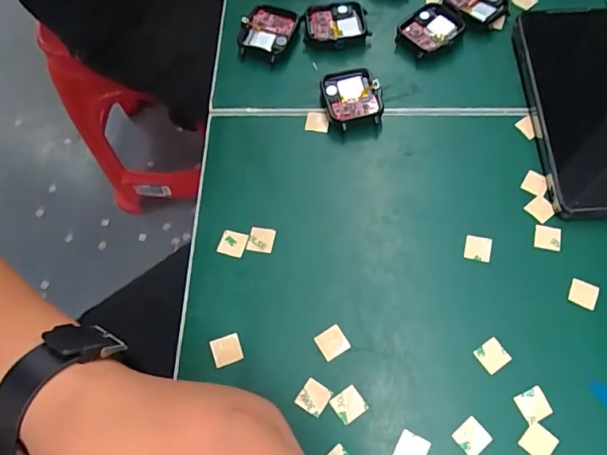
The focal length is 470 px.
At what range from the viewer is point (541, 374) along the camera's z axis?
0.789ft

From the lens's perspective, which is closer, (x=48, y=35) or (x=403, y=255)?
(x=403, y=255)

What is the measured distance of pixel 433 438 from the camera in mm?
233

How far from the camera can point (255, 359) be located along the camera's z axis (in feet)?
0.86

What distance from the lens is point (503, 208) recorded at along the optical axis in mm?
287

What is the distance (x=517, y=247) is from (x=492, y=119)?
97 mm

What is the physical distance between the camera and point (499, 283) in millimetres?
265

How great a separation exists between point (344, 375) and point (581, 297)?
0.475 feet

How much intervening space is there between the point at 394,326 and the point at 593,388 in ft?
0.37

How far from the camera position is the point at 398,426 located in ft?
0.78

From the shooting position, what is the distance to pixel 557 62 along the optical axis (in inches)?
13.48

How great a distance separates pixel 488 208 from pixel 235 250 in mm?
160

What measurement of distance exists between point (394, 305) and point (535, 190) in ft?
0.40

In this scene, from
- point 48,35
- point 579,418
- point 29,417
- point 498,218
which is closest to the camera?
point 29,417

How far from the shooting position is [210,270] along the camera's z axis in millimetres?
287

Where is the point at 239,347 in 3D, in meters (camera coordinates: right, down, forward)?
(-0.034, 0.067, 0.264)

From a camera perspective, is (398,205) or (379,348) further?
(398,205)

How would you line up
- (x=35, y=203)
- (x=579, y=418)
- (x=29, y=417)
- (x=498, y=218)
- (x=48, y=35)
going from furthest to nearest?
1. (x=35, y=203)
2. (x=48, y=35)
3. (x=498, y=218)
4. (x=579, y=418)
5. (x=29, y=417)

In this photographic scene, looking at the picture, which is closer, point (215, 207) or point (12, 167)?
point (215, 207)

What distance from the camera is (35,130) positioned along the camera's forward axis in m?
1.29

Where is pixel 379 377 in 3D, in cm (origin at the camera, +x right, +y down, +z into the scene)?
(4.2, 8.2, 24.9)

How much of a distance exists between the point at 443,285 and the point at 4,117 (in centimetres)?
139.7

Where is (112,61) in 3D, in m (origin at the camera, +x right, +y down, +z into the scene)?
(-0.256, -0.224, 0.694)
